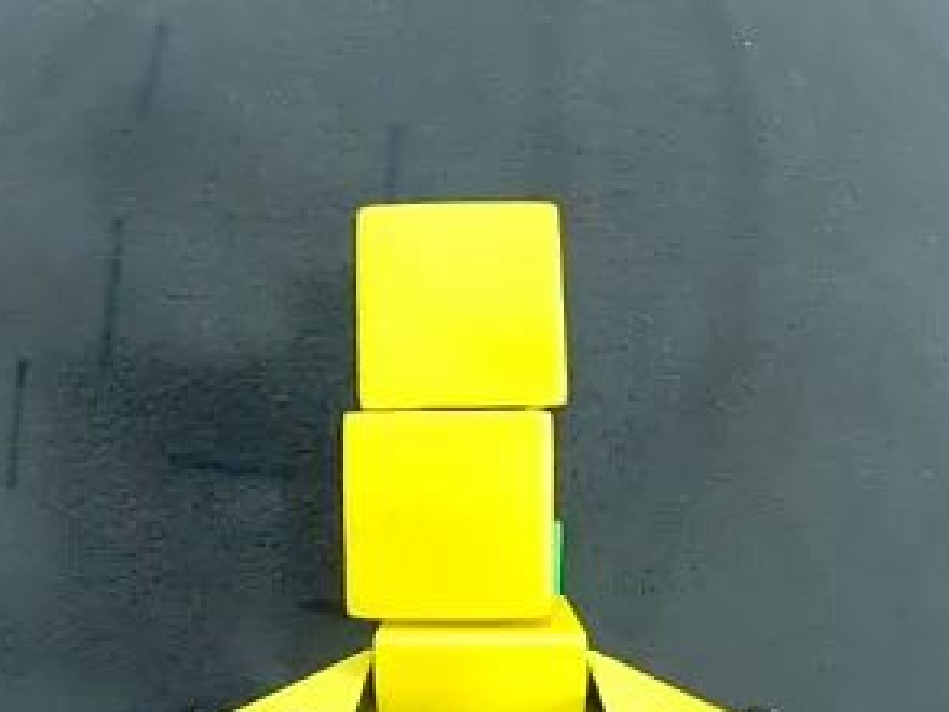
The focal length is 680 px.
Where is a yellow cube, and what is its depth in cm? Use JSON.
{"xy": [458, 283], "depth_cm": 9.9}
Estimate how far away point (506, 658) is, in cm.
9.6
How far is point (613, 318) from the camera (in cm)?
19.0
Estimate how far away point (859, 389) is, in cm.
19.2
